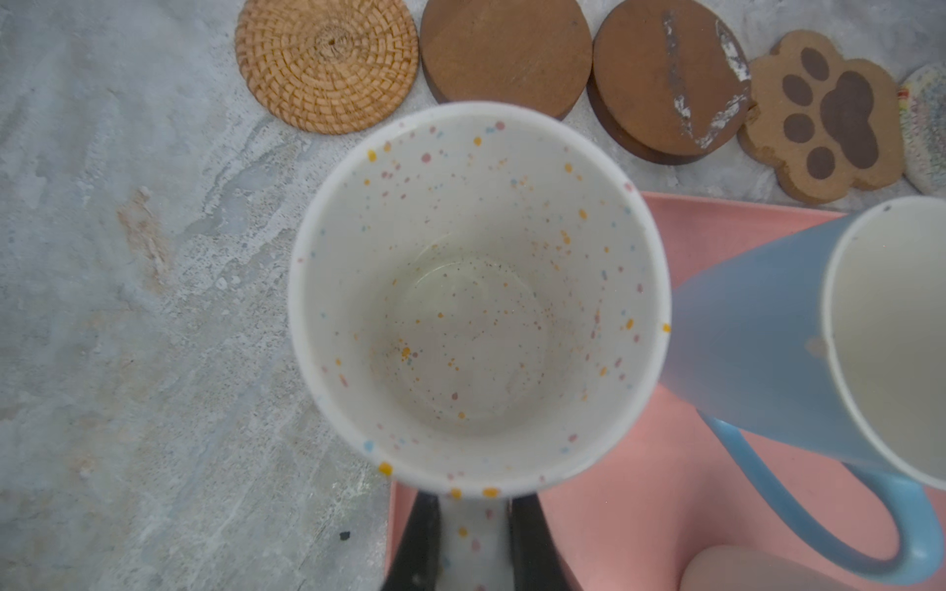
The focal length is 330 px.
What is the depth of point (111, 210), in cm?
18.1
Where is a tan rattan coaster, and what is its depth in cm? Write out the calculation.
Position in the image: (326, 56)
Edges: (239, 66), (416, 66)
Apparent span = 416 − 239 = 177 px
Actual span ≈ 10.2 cm
Depth = focal length × actual span ÷ apparent span = 330 × 10.2 ÷ 177 = 19.0 cm
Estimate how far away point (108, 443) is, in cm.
16.8
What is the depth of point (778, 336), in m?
0.106
